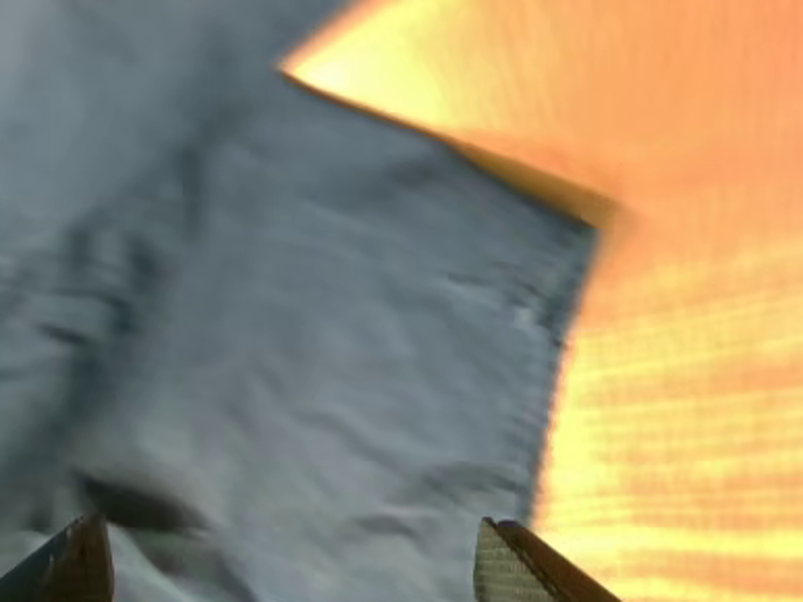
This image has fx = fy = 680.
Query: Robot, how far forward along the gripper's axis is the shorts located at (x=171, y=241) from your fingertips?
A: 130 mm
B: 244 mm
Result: B: 244 mm
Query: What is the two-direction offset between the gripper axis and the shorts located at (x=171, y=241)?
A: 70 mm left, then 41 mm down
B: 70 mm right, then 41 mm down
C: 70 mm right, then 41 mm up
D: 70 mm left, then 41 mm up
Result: A: 70 mm left, then 41 mm down
